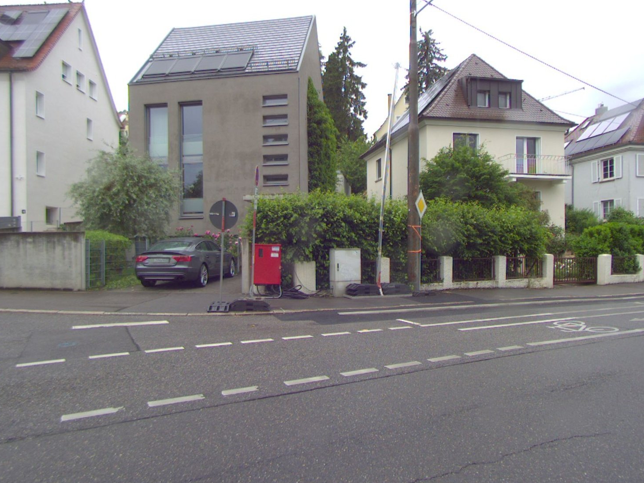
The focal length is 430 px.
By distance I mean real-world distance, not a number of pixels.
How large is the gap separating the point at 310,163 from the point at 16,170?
1484 cm

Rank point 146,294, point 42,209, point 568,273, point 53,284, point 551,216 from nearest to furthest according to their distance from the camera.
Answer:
1. point 146,294
2. point 53,284
3. point 568,273
4. point 42,209
5. point 551,216

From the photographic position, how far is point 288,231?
1168cm

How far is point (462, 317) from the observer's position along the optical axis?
28.6 ft

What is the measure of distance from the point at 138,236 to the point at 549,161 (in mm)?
22577

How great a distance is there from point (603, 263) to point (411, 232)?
10.0 meters

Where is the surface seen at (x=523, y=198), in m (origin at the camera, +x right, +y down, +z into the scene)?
(9.09, -1.89, 19.93)

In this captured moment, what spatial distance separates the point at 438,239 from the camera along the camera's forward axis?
13495 millimetres

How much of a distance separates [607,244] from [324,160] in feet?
43.4

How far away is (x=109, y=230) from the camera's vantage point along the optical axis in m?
13.4

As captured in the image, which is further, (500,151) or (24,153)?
(500,151)

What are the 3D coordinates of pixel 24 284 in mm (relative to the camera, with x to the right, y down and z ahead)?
(-7962, 1109, 11342)

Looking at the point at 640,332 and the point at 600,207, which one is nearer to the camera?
the point at 640,332

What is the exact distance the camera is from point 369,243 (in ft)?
41.6

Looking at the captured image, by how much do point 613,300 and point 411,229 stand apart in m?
5.75

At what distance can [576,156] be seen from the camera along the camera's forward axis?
118 ft

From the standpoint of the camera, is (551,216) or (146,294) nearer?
(146,294)

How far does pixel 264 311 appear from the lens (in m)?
8.70

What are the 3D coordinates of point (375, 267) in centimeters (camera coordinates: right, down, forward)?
(142, 66, 1157)

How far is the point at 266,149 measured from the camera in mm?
18506

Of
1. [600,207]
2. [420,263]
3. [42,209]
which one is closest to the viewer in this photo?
[420,263]

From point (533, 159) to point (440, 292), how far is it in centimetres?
1702

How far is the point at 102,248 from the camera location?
495 inches
